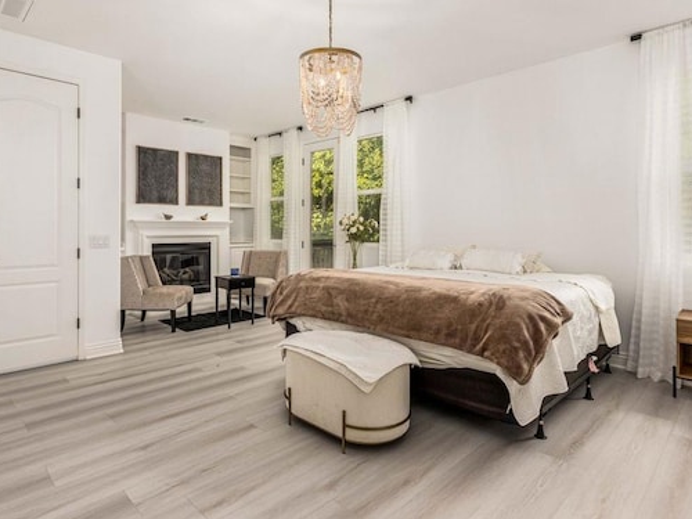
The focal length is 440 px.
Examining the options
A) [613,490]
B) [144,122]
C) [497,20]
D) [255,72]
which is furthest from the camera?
[144,122]

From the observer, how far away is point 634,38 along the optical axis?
3.81 meters

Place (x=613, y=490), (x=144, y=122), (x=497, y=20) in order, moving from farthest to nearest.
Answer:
(x=144, y=122) > (x=497, y=20) > (x=613, y=490)

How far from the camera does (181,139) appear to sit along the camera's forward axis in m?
6.64

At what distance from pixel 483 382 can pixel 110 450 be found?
210 cm

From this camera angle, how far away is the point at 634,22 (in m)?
3.58

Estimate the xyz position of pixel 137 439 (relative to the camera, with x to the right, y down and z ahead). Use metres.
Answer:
(-1.19, 1.03, 2.45)

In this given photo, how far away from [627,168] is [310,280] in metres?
2.88

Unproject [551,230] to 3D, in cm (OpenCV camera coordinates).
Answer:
(198, -28, 439)

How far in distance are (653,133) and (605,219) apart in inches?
30.6

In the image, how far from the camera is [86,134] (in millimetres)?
3915

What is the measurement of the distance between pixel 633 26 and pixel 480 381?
124 inches

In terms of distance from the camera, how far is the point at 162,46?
12.7 feet

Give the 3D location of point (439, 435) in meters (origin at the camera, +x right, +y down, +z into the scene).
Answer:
(0.54, 1.03, 2.60)

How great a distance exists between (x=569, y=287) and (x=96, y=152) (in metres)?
4.15

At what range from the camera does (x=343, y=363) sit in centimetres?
235

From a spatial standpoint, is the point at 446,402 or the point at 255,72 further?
the point at 255,72

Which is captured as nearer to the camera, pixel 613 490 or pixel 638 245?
pixel 613 490

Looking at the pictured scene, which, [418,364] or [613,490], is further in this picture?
[418,364]

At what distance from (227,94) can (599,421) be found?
4.92 metres

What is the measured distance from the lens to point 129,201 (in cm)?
614

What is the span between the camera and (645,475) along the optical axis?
7.25 feet

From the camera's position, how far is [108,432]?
2.52 meters
